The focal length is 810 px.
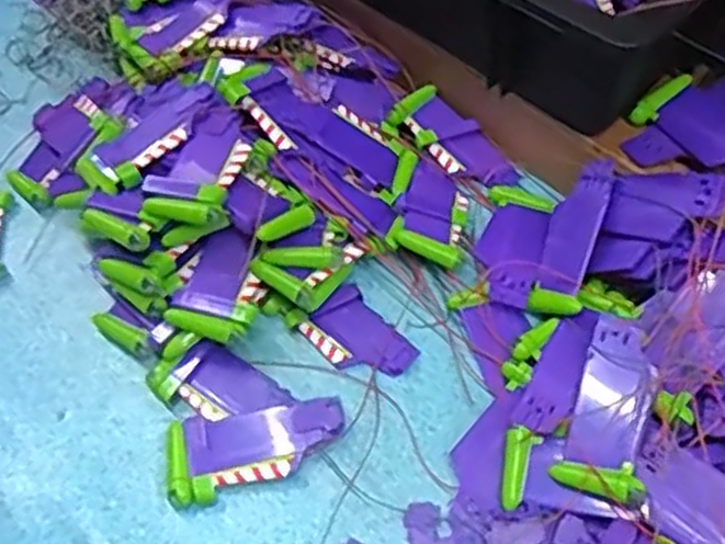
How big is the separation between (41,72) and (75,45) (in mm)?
37

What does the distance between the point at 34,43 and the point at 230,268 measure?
0.300 metres

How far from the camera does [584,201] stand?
17.51 inches

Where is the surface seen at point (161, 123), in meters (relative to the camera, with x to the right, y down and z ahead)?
(-0.119, -0.089, 0.486)

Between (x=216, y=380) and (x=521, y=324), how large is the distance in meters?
0.170

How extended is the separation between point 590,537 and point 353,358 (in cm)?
15.1

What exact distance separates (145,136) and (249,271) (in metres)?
0.110

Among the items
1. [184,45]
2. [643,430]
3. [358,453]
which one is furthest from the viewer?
[184,45]

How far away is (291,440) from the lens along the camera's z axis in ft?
1.382

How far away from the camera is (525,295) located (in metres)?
0.447

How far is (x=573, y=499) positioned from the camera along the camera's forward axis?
38.5cm

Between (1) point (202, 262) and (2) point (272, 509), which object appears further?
(1) point (202, 262)

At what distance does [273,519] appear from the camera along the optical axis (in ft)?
1.346

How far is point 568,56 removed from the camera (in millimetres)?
432

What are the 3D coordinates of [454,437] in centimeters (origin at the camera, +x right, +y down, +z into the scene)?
(4.8, 8.5, 42.3)

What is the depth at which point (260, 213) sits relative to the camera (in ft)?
1.457

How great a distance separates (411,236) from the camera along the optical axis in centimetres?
46.0

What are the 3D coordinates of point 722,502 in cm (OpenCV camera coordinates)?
(15.9, 10.2, 35.6)

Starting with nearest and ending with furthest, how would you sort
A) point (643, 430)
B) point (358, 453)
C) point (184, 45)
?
point (643, 430) → point (358, 453) → point (184, 45)

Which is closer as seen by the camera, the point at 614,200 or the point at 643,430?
the point at 643,430

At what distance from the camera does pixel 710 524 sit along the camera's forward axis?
0.355 metres

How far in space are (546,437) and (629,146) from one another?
16.8 cm

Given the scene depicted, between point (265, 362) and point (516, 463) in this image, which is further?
point (265, 362)
